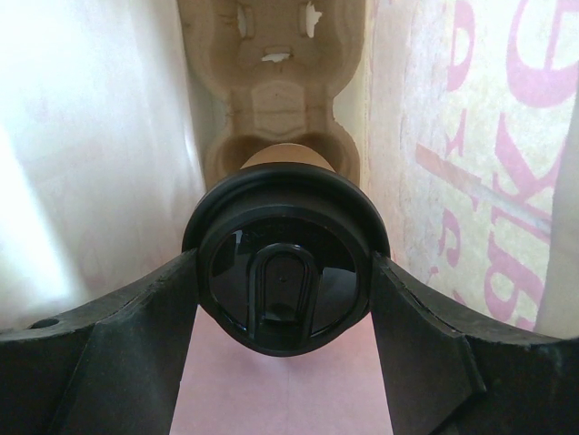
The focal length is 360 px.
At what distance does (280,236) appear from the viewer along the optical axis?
13.5 cm

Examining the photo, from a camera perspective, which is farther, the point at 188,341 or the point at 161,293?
the point at 188,341

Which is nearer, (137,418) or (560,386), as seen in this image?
(560,386)

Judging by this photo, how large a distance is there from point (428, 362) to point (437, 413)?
0.033 ft

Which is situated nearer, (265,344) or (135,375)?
(135,375)

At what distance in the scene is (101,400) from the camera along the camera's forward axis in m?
0.075

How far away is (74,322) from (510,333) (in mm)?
88

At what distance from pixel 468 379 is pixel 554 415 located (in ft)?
0.051

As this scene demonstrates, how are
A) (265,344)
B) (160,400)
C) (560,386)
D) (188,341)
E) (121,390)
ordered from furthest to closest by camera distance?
(265,344)
(188,341)
(160,400)
(121,390)
(560,386)

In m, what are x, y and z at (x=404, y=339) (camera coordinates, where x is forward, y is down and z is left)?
(0.096, 0.033, -0.031)

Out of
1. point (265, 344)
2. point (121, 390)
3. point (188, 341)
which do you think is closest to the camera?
point (121, 390)

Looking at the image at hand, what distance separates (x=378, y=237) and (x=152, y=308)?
8.7cm

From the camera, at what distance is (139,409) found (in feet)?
0.302

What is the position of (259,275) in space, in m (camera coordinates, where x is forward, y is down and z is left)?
(0.142, 0.023, 0.012)

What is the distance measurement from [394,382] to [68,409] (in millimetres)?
85

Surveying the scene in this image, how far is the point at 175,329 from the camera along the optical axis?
11.7cm

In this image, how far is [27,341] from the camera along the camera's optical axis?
5.5 centimetres

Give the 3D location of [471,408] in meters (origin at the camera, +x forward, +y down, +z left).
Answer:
(0.063, 0.034, -0.033)

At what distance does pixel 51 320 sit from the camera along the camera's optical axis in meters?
0.080

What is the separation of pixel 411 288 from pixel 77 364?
8.2cm

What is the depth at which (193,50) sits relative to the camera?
0.688ft

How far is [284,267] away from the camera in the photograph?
0.141 m

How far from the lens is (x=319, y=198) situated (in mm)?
134
